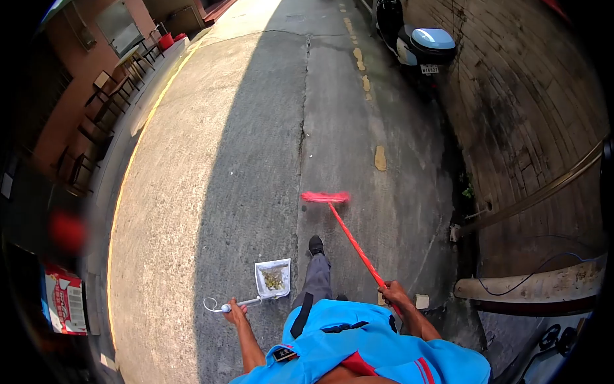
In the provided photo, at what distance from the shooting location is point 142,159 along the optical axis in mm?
1902

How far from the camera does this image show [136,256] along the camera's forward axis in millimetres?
1458

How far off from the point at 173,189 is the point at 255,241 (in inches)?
41.08

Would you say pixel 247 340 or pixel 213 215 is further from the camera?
pixel 213 215

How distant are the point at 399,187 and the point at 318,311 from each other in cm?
123.8

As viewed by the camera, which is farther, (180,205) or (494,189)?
(180,205)

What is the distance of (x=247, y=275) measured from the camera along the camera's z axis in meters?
1.36

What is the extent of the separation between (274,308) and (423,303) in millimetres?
1065

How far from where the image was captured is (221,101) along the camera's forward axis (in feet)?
6.69

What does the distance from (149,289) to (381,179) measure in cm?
232.7

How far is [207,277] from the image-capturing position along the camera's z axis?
1.37m

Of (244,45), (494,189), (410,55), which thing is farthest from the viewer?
(244,45)

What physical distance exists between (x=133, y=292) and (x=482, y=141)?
11.050 ft

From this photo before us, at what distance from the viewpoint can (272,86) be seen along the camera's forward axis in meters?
2.02

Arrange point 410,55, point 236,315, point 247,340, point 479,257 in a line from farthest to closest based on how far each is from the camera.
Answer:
1. point 410,55
2. point 479,257
3. point 236,315
4. point 247,340

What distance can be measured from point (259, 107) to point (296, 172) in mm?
860

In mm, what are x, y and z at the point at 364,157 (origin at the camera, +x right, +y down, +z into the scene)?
(467, -274, 1593)

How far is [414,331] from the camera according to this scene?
403 mm

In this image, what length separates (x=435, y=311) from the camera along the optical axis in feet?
3.60

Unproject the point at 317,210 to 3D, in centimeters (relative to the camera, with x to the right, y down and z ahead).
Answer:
(7.6, 13.3, 149.6)

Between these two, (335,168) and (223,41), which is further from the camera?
(223,41)

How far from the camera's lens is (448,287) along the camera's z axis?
1145mm

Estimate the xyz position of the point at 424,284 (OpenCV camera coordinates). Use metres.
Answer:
(0.835, 0.663, 1.165)
